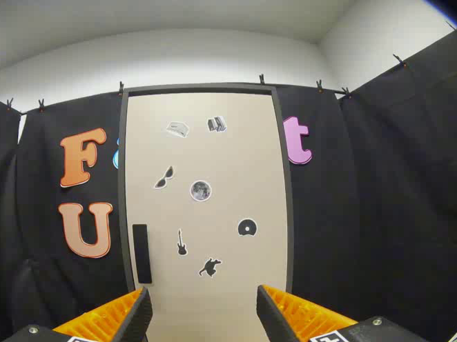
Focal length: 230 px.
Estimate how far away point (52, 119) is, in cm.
102.7
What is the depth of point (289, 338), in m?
0.083
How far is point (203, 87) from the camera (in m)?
0.474
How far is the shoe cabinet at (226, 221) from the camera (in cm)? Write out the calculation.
Actual size ≈ 34.0 cm
Edges: (127, 226), (292, 219)
Size in the image = √((292 − 127)² + (226 − 219)²) = 165 px
Depth = focal length × actual size ÷ size in the image = 230 × 34.0 ÷ 165 = 47.4 cm
